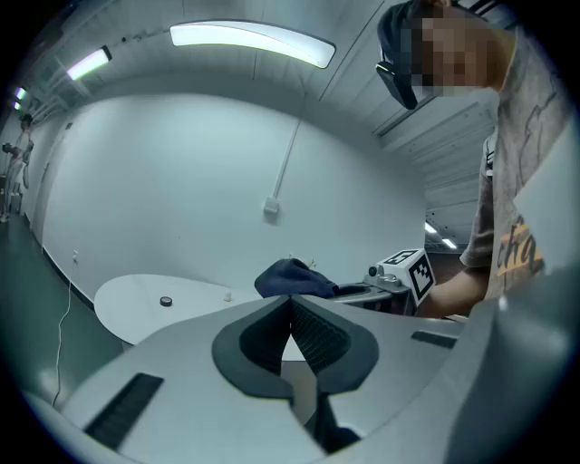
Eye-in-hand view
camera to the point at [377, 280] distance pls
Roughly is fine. It's roughly 20 cm from the lens.
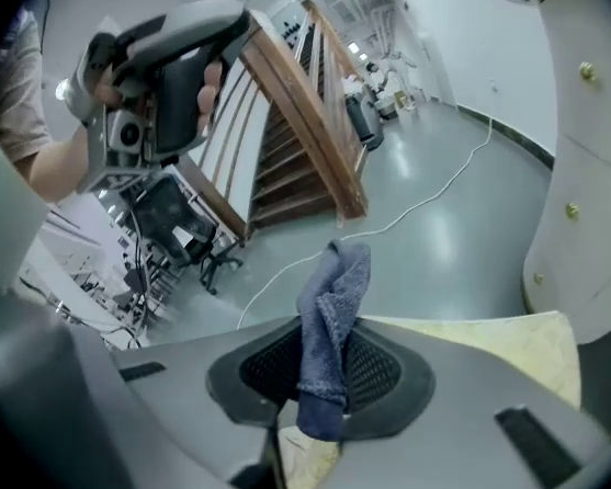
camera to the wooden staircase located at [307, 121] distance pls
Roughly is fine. It's roughly 70 cm from the lens.
